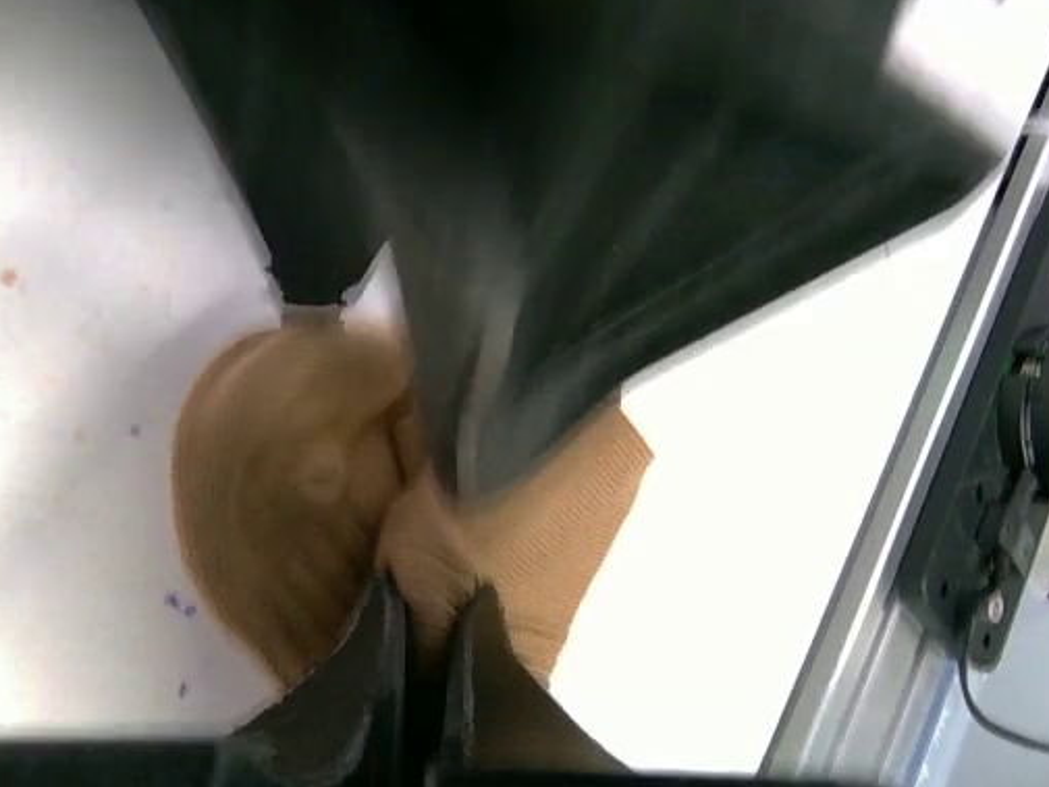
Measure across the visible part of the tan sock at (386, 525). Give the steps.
Real span ≈ 7.8 cm
Endpoints: (172, 459), (587, 588)
Span in pixels = √((587 − 172)² + (588 − 459)²) = 435 px
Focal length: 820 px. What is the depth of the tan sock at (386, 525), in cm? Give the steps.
Distance = focal length × real span / span in pixels = 820 × 7.8 / 435 = 14.7 cm
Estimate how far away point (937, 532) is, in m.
0.28
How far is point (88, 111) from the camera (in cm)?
13.6
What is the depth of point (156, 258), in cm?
14.4
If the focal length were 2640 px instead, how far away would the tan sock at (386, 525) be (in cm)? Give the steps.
Distance = focal length × real span / span in pixels = 2640 × 7.8 / 435 = 47.3 cm
